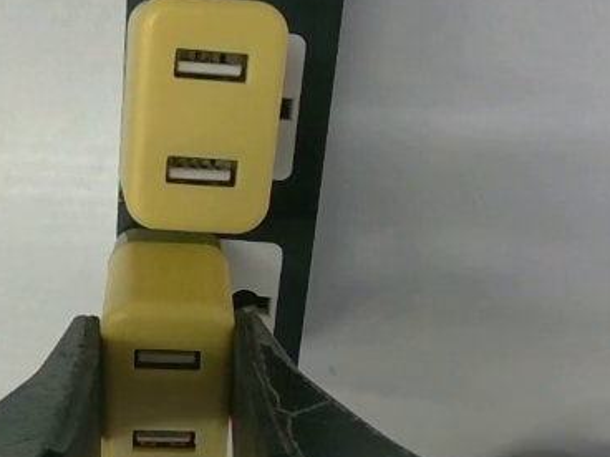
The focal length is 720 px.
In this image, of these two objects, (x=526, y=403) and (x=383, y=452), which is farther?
(x=526, y=403)

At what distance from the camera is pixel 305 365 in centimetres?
22.4

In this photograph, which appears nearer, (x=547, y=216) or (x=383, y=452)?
(x=383, y=452)

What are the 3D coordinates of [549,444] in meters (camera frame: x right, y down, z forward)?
(0.073, 0.066, 0.233)

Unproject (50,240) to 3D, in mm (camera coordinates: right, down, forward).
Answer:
(-79, 4, 212)

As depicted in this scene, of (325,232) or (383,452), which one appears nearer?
(383,452)

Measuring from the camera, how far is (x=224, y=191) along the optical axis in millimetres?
128

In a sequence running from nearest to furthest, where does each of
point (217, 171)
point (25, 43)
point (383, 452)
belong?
point (383, 452), point (217, 171), point (25, 43)

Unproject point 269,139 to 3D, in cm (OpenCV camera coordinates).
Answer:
(-0.7, -1.6, 12.8)

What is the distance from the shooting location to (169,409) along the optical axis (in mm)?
134

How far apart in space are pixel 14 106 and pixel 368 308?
0.12 meters

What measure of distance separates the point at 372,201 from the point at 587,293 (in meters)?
0.07

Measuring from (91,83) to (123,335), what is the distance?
9.7 cm

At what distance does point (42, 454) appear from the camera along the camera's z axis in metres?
0.07

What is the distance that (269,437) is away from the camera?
0.276ft

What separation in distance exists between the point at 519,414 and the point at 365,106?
0.346 ft

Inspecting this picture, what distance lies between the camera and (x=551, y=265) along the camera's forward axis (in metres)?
0.21

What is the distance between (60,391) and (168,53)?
5.9cm

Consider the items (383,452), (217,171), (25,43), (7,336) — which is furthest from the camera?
(7,336)

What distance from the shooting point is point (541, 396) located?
0.746ft

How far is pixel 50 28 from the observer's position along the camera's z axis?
0.19m

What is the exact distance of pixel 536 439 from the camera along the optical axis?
0.23 metres
